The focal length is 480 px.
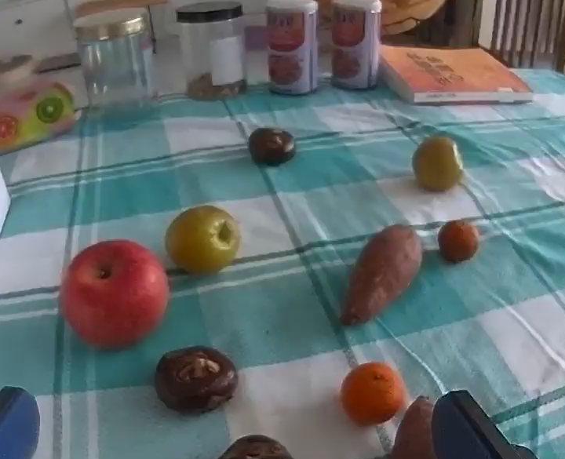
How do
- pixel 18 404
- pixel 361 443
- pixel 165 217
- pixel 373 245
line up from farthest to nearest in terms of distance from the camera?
pixel 165 217, pixel 373 245, pixel 361 443, pixel 18 404

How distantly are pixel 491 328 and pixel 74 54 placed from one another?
107.63 inches

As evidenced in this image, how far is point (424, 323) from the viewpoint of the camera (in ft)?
1.008

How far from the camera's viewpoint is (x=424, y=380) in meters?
0.270

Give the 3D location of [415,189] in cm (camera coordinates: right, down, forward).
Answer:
(12.2, -3.7, 43.3)

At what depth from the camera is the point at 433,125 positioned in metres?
0.541

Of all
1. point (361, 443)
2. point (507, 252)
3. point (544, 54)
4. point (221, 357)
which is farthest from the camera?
point (544, 54)

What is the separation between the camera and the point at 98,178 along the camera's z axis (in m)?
0.450

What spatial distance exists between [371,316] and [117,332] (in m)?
0.155

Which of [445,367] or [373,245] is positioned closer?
[445,367]

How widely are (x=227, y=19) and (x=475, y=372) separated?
474mm

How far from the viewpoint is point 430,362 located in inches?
11.07

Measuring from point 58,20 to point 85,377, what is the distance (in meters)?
2.715

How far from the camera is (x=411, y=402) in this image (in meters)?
0.258

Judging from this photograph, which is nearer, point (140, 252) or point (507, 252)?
point (140, 252)

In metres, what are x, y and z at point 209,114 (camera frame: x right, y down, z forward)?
(-0.083, -0.135, 0.554)

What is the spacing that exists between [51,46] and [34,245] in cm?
258.5

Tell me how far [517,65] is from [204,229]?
2328mm

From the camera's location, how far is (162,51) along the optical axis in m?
2.392

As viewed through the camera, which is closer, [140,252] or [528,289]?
[140,252]

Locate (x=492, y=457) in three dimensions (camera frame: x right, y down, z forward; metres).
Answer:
(0.042, 0.044, 0.081)

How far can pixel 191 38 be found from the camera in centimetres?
55.6

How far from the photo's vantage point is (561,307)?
31.7cm
